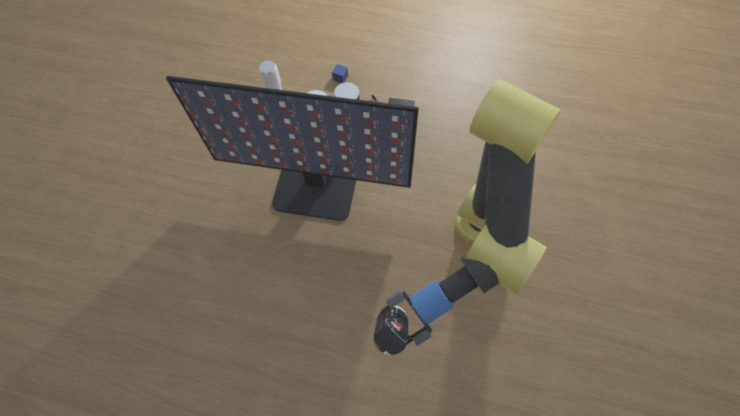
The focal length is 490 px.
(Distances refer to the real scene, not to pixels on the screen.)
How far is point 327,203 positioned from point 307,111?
14.63 inches

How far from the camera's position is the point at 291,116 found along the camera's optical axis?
109.3 cm

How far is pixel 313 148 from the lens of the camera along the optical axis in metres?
1.20

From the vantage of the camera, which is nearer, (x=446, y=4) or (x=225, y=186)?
(x=225, y=186)

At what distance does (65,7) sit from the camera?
5.760 ft

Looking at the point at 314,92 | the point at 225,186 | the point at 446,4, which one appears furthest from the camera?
the point at 446,4

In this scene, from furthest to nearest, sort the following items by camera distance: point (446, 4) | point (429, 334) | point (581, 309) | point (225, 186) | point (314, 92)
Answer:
point (446, 4) → point (314, 92) → point (225, 186) → point (581, 309) → point (429, 334)

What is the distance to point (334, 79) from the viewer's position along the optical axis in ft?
5.16

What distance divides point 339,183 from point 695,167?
1016 millimetres

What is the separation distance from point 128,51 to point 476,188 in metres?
1.28

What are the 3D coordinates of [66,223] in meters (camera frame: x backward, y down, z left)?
(-1.384, 0.043, 0.849)

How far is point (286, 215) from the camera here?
1377mm

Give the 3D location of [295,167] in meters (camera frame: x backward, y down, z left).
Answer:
(-1.302, -0.105, 0.197)

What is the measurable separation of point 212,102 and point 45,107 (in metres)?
0.83

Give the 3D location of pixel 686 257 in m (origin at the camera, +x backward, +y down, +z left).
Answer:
(-1.291, 0.130, -0.827)

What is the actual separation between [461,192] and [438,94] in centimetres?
35.0

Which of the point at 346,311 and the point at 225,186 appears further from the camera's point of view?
the point at 225,186

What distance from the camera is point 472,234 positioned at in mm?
1298

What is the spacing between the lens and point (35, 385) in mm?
1195

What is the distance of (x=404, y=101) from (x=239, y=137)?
53.4 cm

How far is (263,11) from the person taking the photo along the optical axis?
1722 millimetres

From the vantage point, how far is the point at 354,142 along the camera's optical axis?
1.14 metres
